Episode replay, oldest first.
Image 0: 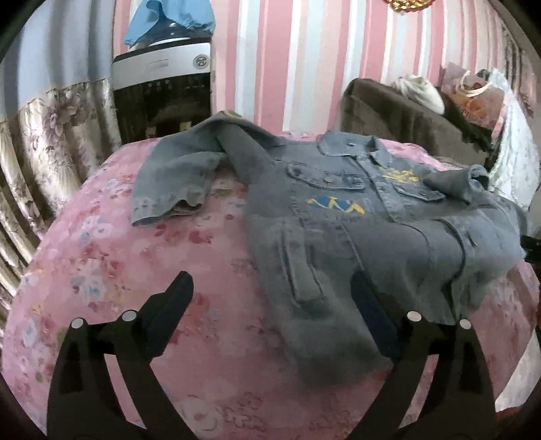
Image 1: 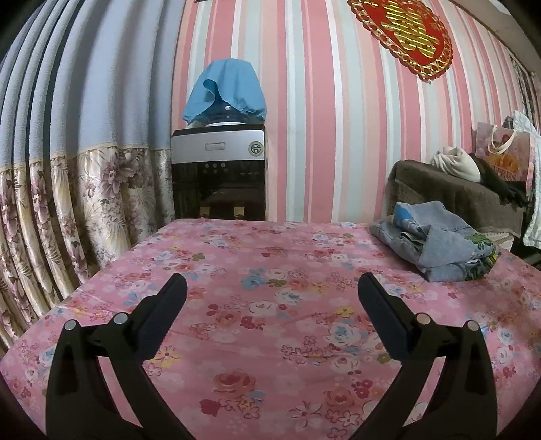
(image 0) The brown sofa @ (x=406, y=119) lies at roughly 56.9 centimetres from the camera.
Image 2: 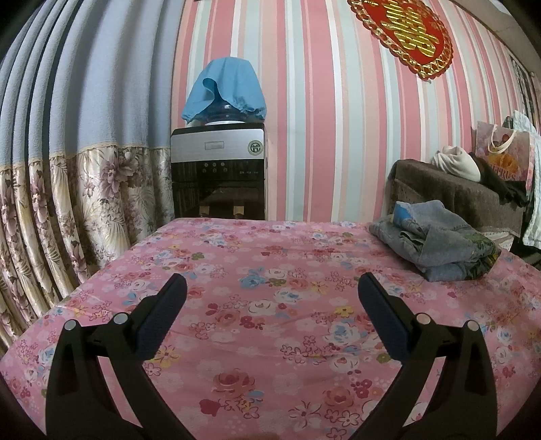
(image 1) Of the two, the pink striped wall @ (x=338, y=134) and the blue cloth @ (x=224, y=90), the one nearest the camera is the blue cloth.
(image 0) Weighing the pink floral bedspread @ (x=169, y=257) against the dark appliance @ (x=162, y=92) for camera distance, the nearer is the pink floral bedspread.
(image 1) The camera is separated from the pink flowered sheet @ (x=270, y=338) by 19.4 centimetres.
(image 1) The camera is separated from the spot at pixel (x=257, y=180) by 69.9 centimetres.
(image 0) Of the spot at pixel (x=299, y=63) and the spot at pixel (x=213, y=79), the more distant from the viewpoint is the spot at pixel (x=299, y=63).
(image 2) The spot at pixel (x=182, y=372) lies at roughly 13.9 centimetres from the camera.
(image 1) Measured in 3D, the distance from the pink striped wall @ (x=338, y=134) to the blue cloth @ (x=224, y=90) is 56.4 centimetres.
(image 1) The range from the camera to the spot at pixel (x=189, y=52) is 80.8 centimetres.
